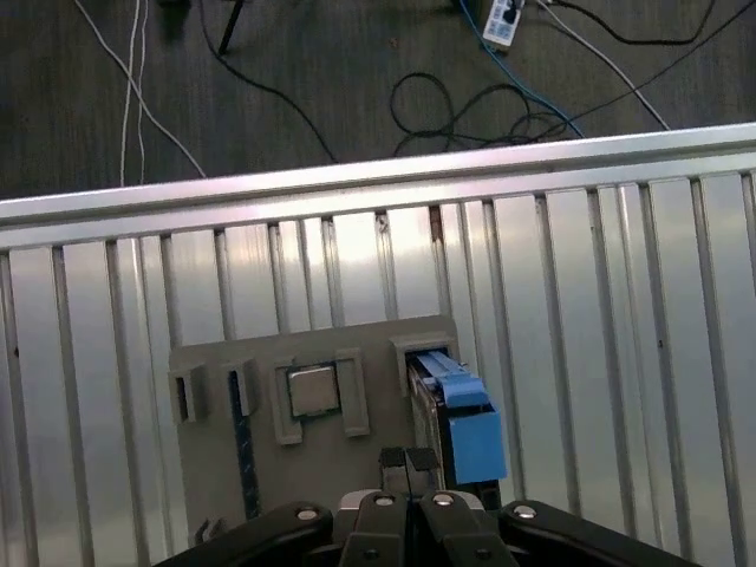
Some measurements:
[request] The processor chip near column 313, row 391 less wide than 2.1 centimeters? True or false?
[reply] false
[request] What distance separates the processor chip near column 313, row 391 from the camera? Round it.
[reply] 32 centimeters
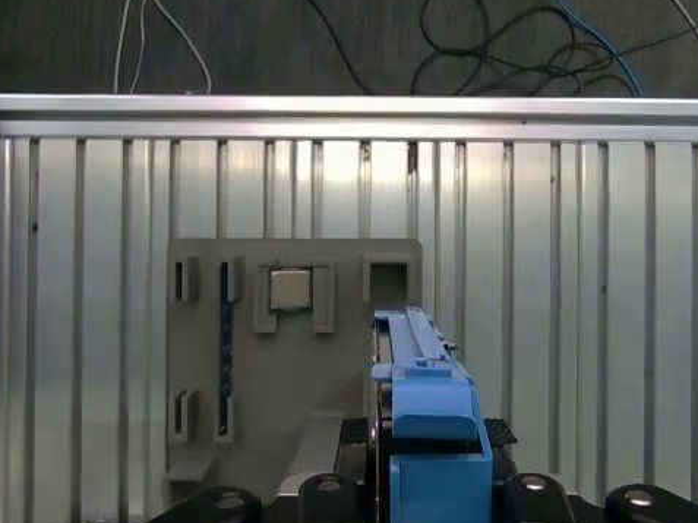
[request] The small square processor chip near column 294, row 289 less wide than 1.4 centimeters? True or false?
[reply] false
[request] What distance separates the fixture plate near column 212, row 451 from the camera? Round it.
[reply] 47 centimeters
